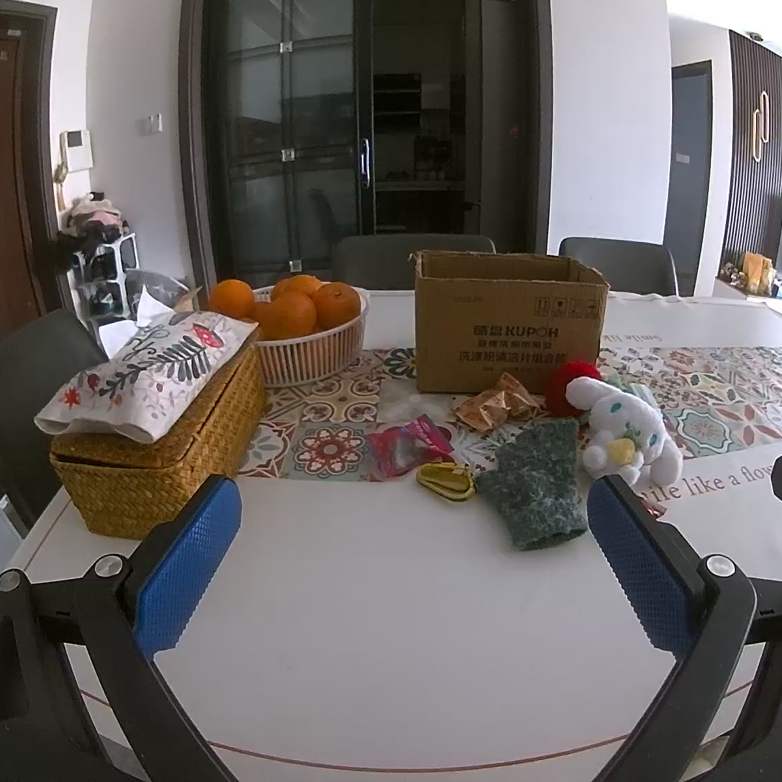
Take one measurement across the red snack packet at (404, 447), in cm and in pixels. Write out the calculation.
Actual size ≈ 7.8 cm
Edge pixels: (373, 457), (444, 435)
Size in the image = sqrt((444 - 373)^2 + (457 - 435)^2) = 74 px
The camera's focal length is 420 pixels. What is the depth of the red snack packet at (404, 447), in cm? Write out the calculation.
Distance = focal length * actual size / size in the image = 420 * 7.8 / 74 = 44.3 cm
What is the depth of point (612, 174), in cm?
153.9
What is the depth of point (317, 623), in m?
0.26
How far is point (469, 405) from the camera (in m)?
0.48
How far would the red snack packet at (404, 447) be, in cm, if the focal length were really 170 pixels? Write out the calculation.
Distance = focal length * actual size / size in the image = 170 * 7.8 / 74 = 17.9 cm
